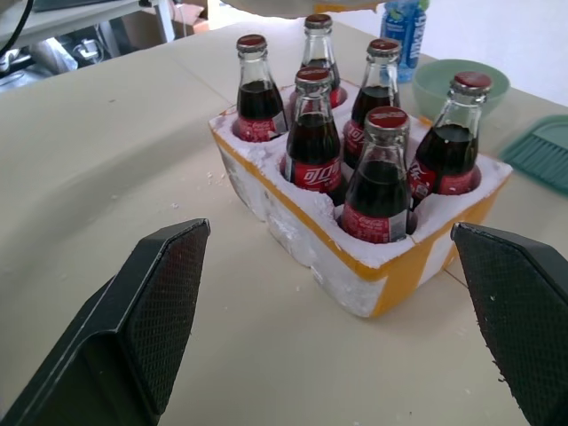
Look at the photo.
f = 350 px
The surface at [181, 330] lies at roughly 7.9 centimeters from the camera.
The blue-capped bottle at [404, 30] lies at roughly 56.9 centimeters from the camera.
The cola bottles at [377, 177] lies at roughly 23.4 centimeters from the camera.
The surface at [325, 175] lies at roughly 29.9 centimeters from the camera.
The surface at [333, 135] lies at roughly 28.9 centimeters from the camera.
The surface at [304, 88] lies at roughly 26.7 centimeters from the camera.
